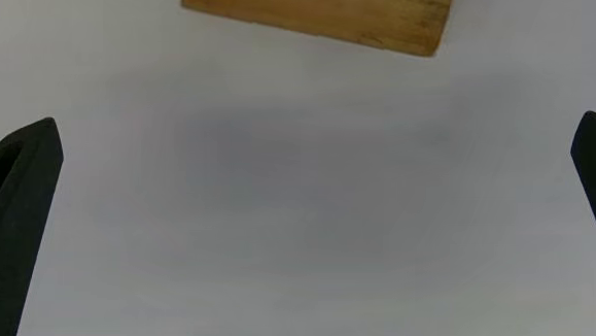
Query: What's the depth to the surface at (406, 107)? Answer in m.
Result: Around 0.200 m
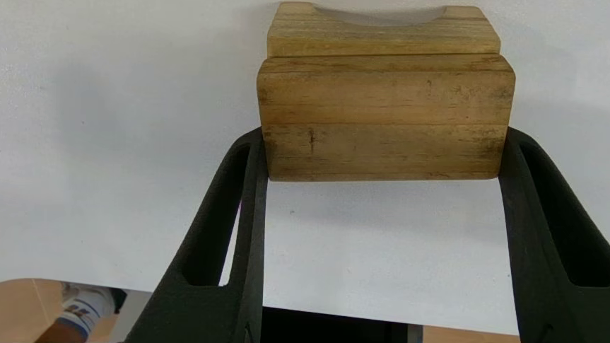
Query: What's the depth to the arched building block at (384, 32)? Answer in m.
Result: Around 0.125 m
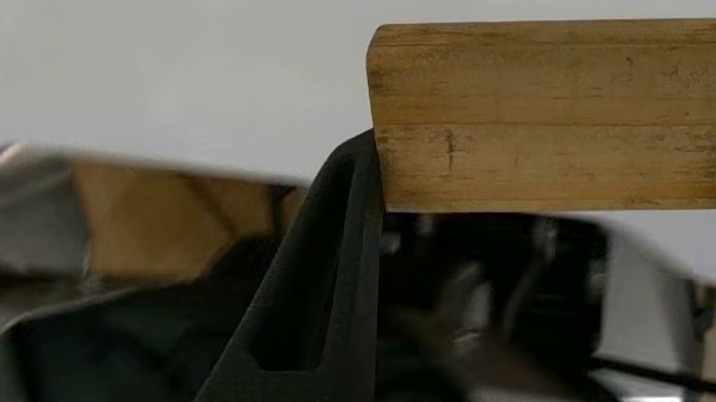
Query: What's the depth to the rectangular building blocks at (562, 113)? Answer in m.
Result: Around 0.120 m
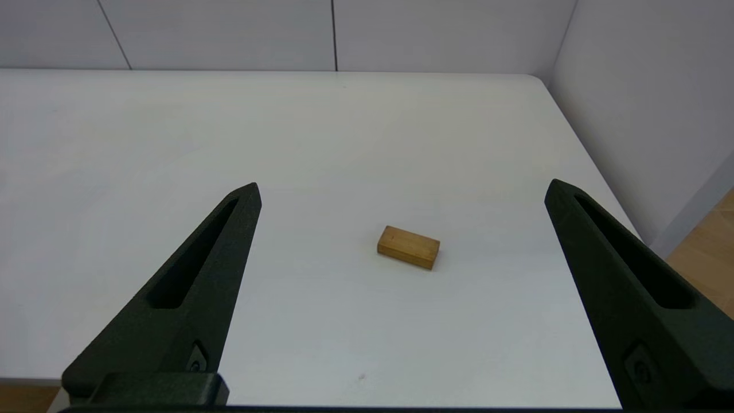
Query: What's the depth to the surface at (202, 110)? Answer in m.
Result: Around 0.576 m
